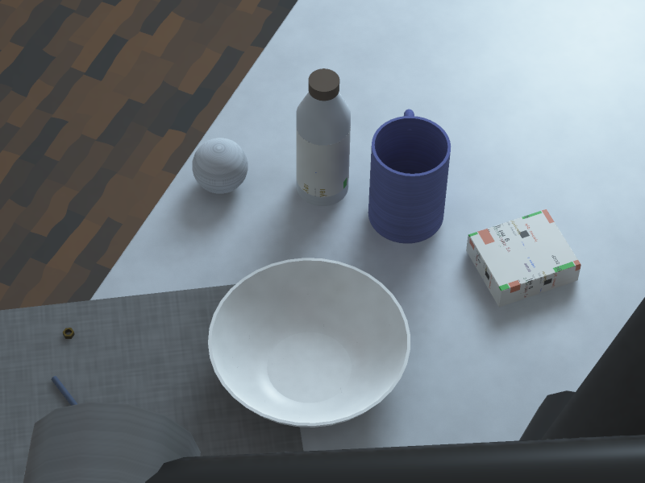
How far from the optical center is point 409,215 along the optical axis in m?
1.69

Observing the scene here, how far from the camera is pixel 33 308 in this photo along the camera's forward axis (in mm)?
1677

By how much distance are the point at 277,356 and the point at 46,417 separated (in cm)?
70.7

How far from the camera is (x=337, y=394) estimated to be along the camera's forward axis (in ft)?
5.30

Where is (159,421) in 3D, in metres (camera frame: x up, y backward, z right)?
(-0.097, -0.933, -0.088)

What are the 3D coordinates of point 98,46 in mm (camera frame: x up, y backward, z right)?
(360, -3179, -412)

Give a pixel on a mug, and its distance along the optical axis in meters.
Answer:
(406, 195), 1.670 meters

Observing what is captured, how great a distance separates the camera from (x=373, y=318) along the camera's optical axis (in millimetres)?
1643

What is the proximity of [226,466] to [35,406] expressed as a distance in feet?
2.40

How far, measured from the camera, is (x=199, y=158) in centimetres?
173.4

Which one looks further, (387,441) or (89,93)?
(89,93)

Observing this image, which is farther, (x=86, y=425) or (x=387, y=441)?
(x=387, y=441)

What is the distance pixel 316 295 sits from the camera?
1.66 meters

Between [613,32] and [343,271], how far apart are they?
47.7cm

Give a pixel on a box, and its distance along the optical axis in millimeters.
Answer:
(522, 258), 1687 millimeters

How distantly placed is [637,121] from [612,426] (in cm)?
68.5

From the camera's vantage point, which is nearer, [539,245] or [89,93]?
[539,245]

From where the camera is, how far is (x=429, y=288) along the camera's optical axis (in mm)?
1697

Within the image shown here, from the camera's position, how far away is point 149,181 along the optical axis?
2.98 metres
